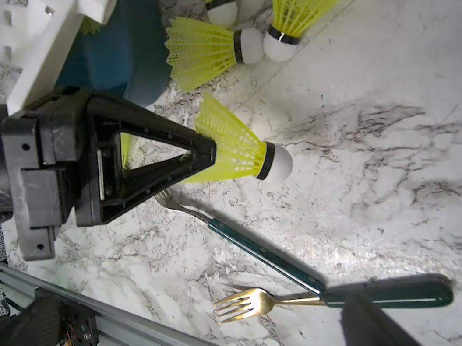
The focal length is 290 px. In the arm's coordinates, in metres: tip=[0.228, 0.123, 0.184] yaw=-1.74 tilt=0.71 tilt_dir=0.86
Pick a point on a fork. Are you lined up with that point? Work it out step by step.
Fork: at (259, 251)
Spot straight below the gripper: (330, 194)
Error right in the picture: about -0.058 m
Error up in the picture: about -0.060 m
Picture right, in the arm's axes = (cos(yaw), sin(yaw)) = (cos(-1.74), sin(-1.74)) = (-0.168, -0.986)
Picture up, in the arm's axes = (-sin(yaw), cos(yaw)) = (0.986, -0.168)
Move = error right * picture right + error up * picture up = -0.058 * (-0.168, -0.986) + (-0.060) * (0.986, -0.168) = (-0.049, 0.067) m
Goal = tip + move = (0.228, 0.123) + (-0.049, 0.067) = (0.179, 0.190) m
Distance to move = sqrt((-0.049)^2 + 0.067^2) = 0.083 m
Lined up (within 0.02 m)? 0.083 >= 0.02, so no
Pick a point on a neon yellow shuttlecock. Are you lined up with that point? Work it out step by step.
Neon yellow shuttlecock: at (206, 49)
Spot straight below the gripper: (330, 194)
Error right in the picture: about -0.096 m
Error up in the picture: about 0.109 m
Picture right, in the arm's axes = (cos(yaw), sin(yaw)) = (cos(-1.74), sin(-1.74)) = (-0.168, -0.986)
Picture up, in the arm's axes = (-sin(yaw), cos(yaw)) = (0.986, -0.168)
Move = error right * picture right + error up * picture up = -0.096 * (-0.168, -0.986) + 0.109 * (0.986, -0.168) = (0.124, 0.076) m
Goal = tip + move = (0.228, 0.123) + (0.124, 0.076) = (0.352, 0.199) m
Distance to move = sqrt(0.124^2 + 0.076^2) = 0.145 m
Lined up (within 0.02 m)? 0.145 >= 0.02, so no
